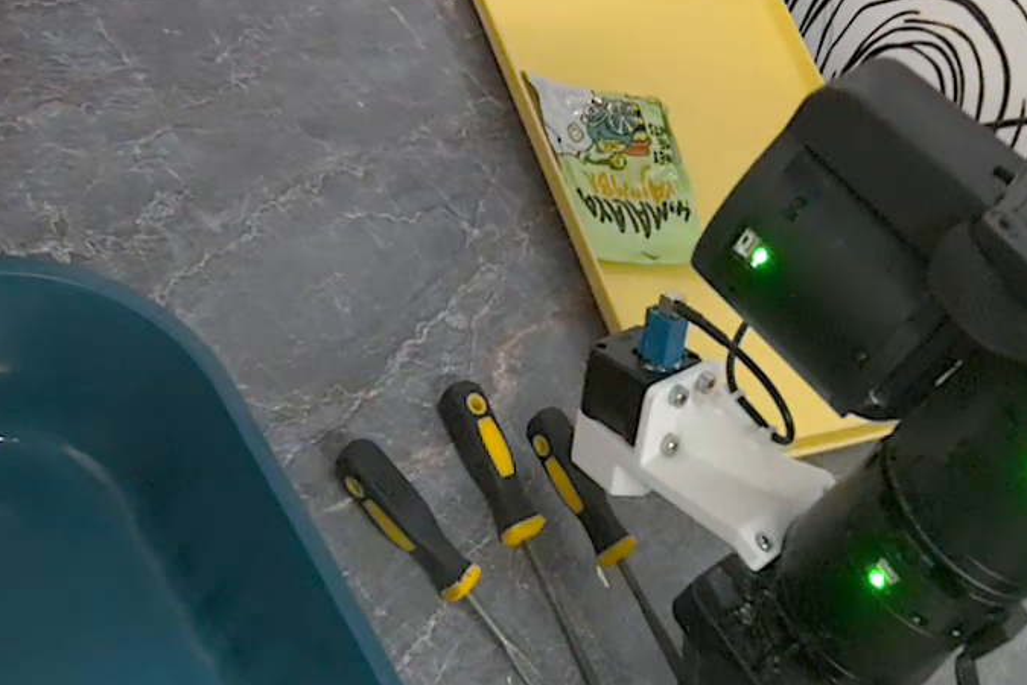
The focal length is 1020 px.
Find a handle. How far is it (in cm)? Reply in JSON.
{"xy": [365, 465], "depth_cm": 34.2}
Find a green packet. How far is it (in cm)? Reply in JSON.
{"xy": [609, 136], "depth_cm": 51.0}
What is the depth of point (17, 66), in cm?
34.8
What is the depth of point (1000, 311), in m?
0.227
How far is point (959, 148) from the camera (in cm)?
24.3
